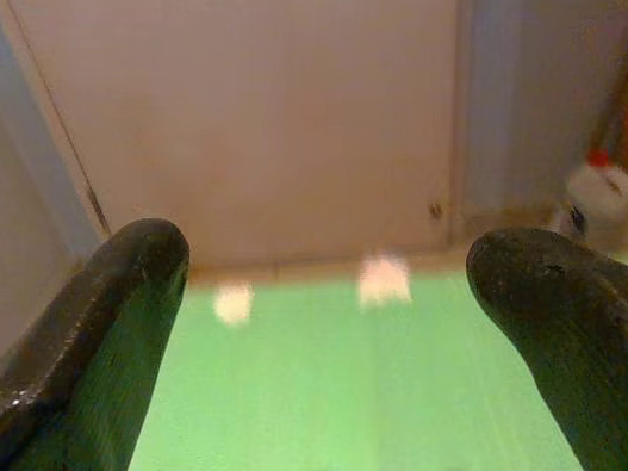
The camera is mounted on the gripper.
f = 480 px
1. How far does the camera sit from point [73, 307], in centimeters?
6.6 centimeters from the camera.
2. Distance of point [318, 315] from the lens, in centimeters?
Depth: 39.5 centimeters.
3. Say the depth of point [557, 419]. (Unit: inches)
3.2 inches or so.
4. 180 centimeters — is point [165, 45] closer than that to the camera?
yes
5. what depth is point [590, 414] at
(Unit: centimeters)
The depth is 7.3 centimeters.
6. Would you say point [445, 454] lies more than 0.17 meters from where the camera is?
yes
